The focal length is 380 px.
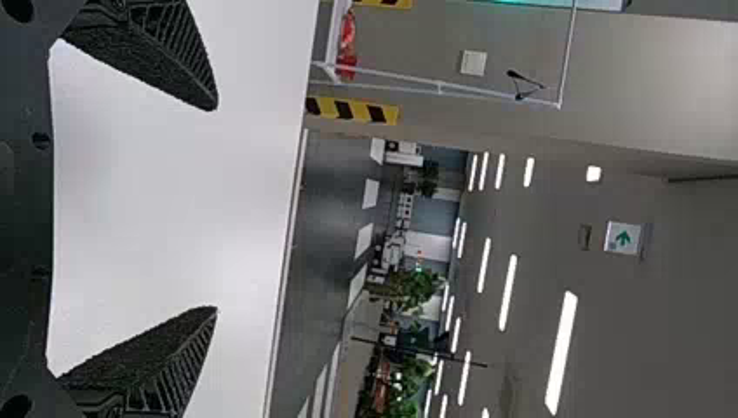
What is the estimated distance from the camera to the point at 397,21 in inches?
80.79

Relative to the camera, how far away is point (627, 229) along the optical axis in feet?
9.067

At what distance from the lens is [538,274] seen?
4.979 m

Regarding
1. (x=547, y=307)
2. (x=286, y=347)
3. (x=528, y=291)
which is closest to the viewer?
(x=286, y=347)

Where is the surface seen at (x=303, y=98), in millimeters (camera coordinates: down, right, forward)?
(-163, -98, 561)

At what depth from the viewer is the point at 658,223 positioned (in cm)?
266.2

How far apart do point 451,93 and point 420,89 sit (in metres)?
0.159

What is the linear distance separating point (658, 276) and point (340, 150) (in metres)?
3.246

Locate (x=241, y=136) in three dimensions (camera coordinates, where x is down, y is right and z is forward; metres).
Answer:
(-0.076, -0.137, 0.403)

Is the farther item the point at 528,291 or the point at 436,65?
the point at 528,291

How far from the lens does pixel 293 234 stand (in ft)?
10.834

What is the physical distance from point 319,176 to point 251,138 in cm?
340.9

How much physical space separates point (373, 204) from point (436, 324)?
6189 mm

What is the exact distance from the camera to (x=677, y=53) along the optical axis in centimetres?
185.5

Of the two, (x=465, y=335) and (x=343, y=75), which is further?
(x=465, y=335)

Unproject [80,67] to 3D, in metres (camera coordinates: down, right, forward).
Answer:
(-0.078, -0.161, 0.208)

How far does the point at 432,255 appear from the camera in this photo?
1363.1 centimetres

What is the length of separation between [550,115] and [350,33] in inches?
43.66

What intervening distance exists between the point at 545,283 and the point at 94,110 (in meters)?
5.156

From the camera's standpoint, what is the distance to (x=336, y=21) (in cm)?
179.5

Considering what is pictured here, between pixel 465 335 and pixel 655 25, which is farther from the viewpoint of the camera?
pixel 465 335

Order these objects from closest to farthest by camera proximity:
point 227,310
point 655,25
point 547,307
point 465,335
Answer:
point 227,310, point 655,25, point 547,307, point 465,335

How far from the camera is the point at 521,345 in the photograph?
5.228 meters
